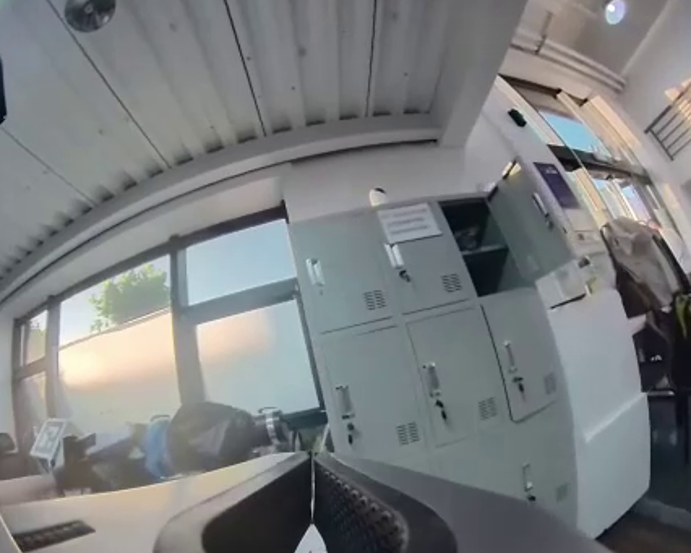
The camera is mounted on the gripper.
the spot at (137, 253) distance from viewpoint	1.7 m
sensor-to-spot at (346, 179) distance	1.7 m
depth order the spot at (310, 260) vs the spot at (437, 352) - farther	The spot at (310, 260)
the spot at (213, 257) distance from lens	1.7 m
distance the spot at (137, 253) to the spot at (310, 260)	1.9 m
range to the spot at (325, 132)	1.7 m
